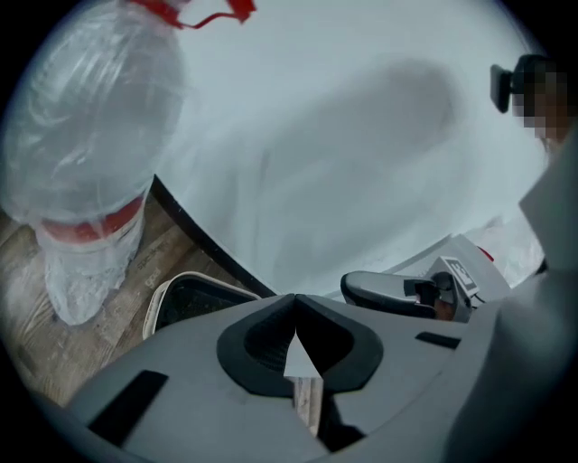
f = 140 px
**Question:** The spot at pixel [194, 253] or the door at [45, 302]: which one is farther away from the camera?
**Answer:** There isn't a door in this view.

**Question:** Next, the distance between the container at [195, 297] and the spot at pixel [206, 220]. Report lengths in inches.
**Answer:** approximately 9.2 inches

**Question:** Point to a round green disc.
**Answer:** I don't see any round green disc in this image.

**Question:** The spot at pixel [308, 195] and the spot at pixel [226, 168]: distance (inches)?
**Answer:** approximately 8.4 inches

